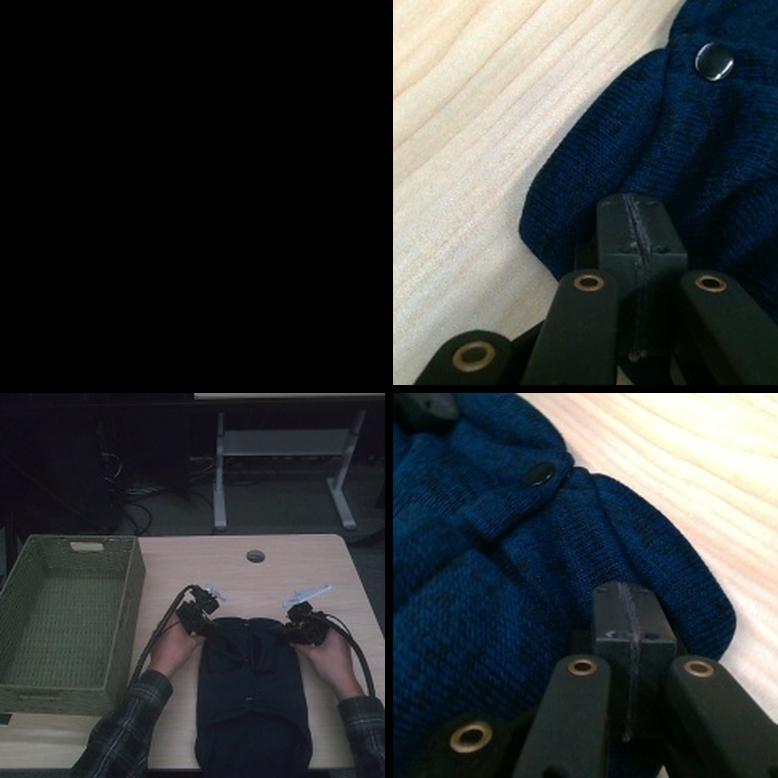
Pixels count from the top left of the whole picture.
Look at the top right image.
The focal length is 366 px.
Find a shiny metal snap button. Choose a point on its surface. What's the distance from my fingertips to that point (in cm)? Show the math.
Where the fingertips would meet: at (626, 226), depth: about 11.4 cm
Shiny metal snap button: at (714, 59), depth: about 11.6 cm
Ahead = object depth - fingertip depth = 11.6 - 11.4 = 0.2 cm
Right of the fingertips: about 2.9 cm
Down from the fingertips: about -5.3 cm
Straight-line distance = sqrt(ahead^2 + right^2 + down^2) = sqrt(0.2^2 + 2.9^2 + (-5.3)^2) = 6.0 cm
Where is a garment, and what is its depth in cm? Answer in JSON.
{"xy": [777, 168], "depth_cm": 10.3}
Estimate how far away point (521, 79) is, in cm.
13.3
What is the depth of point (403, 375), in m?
0.105
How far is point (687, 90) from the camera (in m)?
0.117
